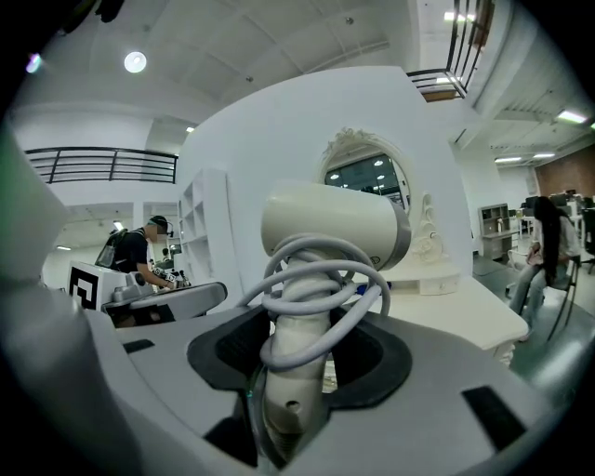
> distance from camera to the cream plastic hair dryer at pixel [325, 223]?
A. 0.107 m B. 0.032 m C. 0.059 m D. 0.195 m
A
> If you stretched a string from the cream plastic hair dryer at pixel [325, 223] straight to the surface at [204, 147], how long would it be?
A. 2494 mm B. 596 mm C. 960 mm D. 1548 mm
A
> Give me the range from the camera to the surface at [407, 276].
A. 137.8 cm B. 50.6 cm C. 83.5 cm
B
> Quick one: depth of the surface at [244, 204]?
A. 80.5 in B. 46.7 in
B
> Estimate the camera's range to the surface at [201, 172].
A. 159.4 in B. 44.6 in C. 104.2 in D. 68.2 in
B
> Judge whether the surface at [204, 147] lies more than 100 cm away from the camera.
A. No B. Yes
B
